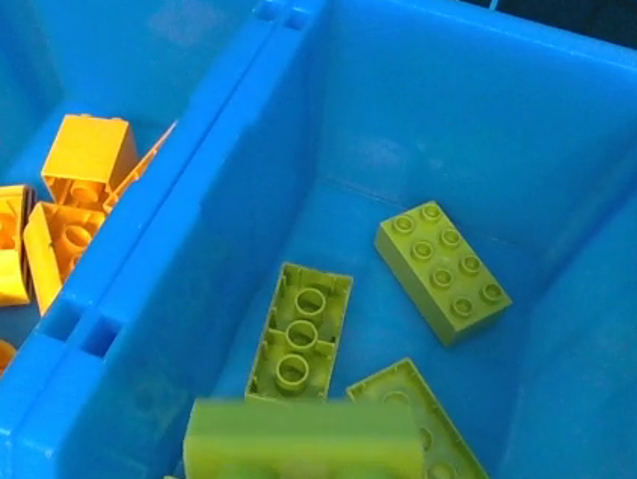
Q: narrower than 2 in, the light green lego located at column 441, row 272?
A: Yes.
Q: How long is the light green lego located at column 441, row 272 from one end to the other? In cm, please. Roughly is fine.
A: 6
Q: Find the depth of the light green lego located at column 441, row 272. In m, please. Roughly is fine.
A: 0.27
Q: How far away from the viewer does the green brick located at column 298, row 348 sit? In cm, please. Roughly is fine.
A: 24
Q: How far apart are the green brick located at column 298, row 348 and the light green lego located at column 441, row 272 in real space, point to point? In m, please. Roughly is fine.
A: 0.08
